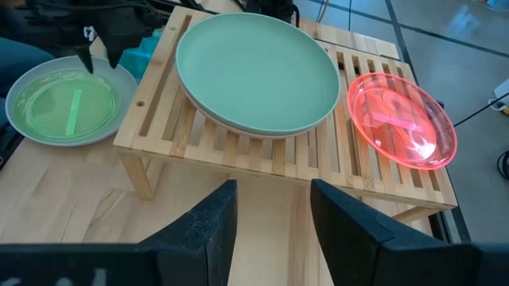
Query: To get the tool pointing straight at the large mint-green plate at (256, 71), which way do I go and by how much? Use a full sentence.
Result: To line the gripper up with the large mint-green plate at (256, 71), it should move 6mm to the left and 31mm up.
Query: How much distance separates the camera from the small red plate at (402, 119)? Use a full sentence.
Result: Looking through the camera, the small red plate at (402, 119) is about 341mm away.
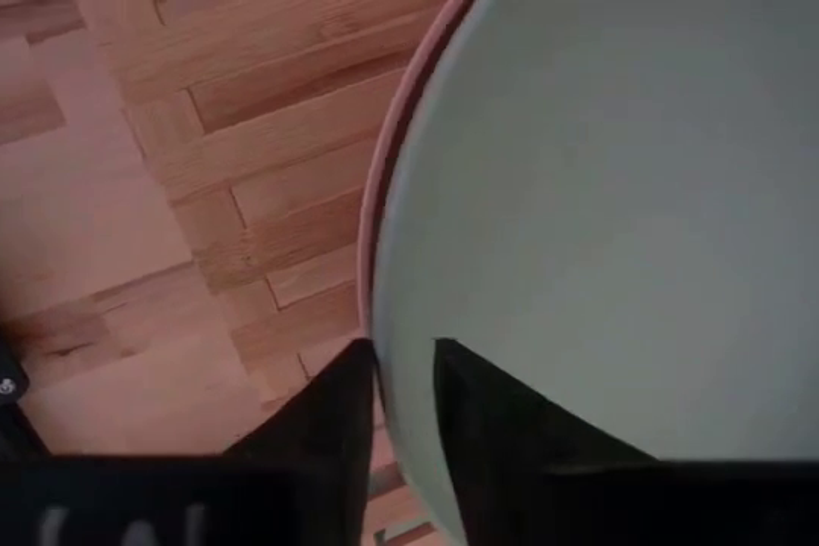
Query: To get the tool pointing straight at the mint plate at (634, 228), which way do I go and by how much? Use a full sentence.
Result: To line the gripper up with the mint plate at (634, 228), it should move 70mm to the right and 20mm up.
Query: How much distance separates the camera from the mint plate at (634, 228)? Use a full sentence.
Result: Looking through the camera, the mint plate at (634, 228) is about 146mm away.
